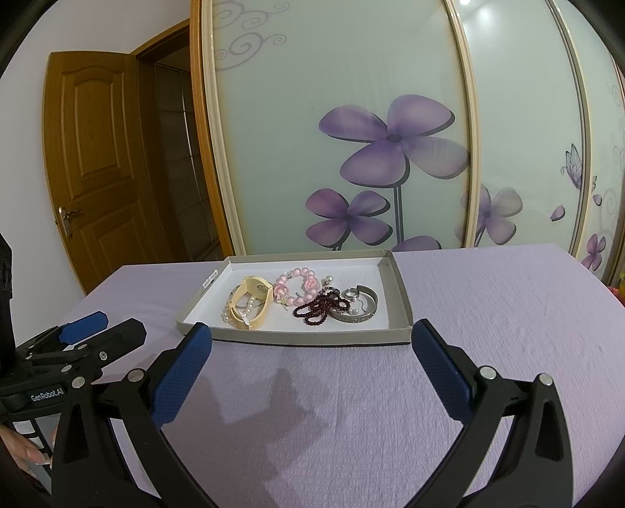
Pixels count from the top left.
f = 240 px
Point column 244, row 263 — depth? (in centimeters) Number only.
44.1

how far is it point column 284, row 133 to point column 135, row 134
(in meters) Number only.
1.393

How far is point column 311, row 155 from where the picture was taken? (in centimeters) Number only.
68.6

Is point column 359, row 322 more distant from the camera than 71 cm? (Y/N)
N

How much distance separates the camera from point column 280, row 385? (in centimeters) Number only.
21.6

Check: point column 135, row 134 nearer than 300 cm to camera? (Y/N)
Y

